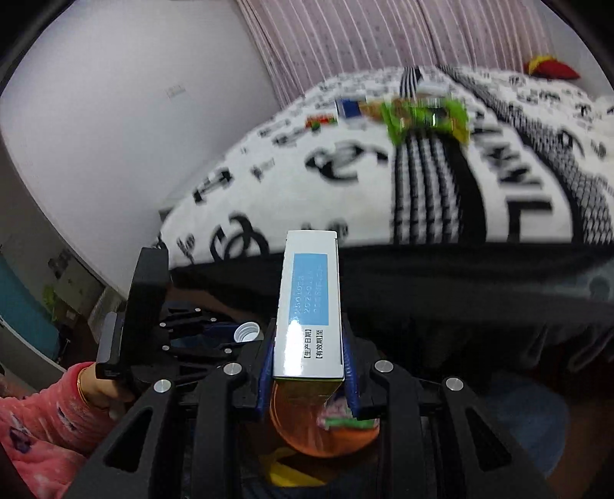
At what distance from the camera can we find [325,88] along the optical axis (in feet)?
2.896

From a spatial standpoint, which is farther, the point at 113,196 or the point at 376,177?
the point at 113,196

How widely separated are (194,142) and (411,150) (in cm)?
169.4

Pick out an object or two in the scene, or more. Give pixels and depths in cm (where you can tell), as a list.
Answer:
- orange bin [299, 430]
- black-and-white blanket [422, 184]: 22.8 cm
- blue packet [351, 108]: 40.5 cm
- pink sleeve [38, 422]
- cap [247, 331]: 26.7 cm

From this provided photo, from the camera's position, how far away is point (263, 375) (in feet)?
0.260

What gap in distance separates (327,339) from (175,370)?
0.424 feet

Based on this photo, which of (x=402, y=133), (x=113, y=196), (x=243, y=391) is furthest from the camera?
(x=113, y=196)

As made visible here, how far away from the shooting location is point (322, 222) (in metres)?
0.269

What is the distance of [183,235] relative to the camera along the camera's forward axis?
392 mm

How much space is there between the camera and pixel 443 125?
0.804ft

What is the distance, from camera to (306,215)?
0.280 m

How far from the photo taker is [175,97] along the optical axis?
1.150m

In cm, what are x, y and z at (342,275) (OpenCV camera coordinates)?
(4.1, 1.1, 29.6)

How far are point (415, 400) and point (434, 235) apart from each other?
0.190 meters

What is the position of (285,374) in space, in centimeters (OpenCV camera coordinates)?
(-1.0, 4.6, 9.3)

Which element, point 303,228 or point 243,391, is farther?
point 303,228

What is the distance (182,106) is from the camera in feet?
4.027

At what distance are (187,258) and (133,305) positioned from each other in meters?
0.273
